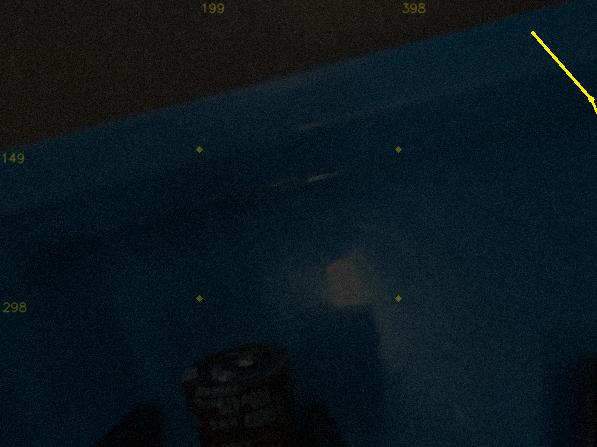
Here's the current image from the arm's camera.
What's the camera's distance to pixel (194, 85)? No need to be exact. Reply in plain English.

From the viewpoint of this photo, pixel (194, 85) is 140 millimetres away.

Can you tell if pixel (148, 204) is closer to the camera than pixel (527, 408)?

yes

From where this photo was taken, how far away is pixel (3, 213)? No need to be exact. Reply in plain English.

From where the picture was taken, pixel (3, 213) is about 108 millimetres away.

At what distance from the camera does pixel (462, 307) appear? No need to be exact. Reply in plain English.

The z-distance from the camera to pixel (462, 307) is 152 millimetres.

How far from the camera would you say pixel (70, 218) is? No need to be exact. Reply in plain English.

The depth of pixel (70, 218) is 124 millimetres.

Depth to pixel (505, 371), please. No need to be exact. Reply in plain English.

The camera is separated from pixel (505, 371) by 155 millimetres.

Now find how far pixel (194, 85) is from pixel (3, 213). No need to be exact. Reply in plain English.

Measured in 3D, the distance from pixel (3, 213) to pixel (194, 85) is 62 millimetres.

